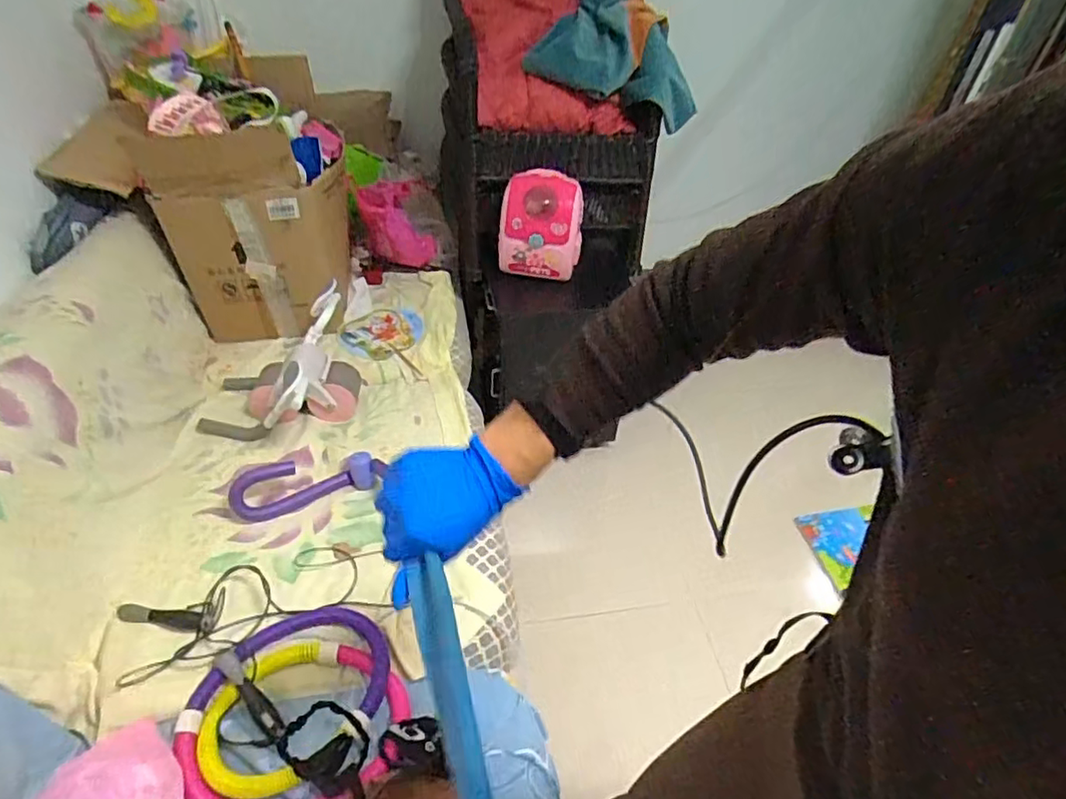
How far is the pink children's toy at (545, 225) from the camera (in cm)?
162.9
